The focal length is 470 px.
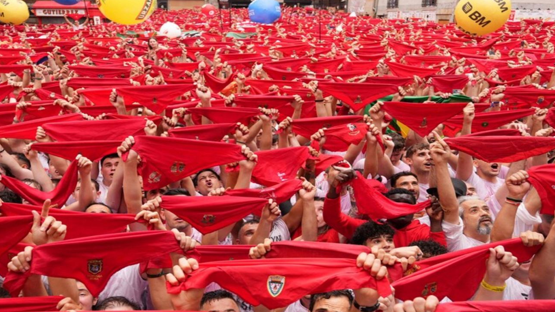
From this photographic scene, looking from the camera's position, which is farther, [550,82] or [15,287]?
[550,82]

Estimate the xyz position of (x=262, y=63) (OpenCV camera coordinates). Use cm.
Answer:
(-30, -180, 914)

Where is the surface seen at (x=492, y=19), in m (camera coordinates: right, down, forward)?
(4.92, -3.12, 11.06)

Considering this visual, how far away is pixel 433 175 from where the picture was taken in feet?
15.3

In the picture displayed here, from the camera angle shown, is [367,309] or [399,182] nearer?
[367,309]

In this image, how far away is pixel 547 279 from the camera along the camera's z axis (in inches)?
114

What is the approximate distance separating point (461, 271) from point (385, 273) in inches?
26.9

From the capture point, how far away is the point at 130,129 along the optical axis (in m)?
4.87

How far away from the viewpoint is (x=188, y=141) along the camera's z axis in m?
4.23

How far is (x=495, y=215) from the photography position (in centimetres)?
448

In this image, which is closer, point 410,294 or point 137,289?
point 410,294

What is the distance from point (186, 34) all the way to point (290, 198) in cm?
1490

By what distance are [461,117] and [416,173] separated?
1.19m

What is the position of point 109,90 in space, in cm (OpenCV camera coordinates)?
(-247, -96, 673)

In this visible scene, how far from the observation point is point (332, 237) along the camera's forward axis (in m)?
4.06

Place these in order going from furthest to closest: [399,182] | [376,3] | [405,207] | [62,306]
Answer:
[376,3] > [399,182] > [405,207] > [62,306]

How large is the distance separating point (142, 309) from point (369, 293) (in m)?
1.82

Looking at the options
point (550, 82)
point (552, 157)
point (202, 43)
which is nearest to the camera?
point (552, 157)

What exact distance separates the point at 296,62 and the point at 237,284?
7618mm

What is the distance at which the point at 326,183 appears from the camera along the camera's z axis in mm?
5132

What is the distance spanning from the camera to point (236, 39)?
1606cm

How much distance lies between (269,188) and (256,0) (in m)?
16.6

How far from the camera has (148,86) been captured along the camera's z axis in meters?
6.40
